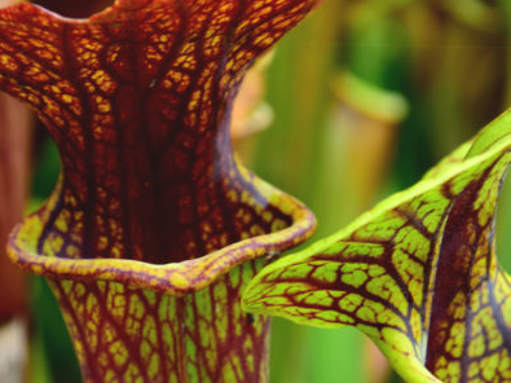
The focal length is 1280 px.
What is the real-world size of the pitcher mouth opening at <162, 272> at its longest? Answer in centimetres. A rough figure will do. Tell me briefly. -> Somewhere around 6 centimetres.
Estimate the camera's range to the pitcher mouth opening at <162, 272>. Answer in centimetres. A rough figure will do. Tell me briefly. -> I'd estimate 26 centimetres.
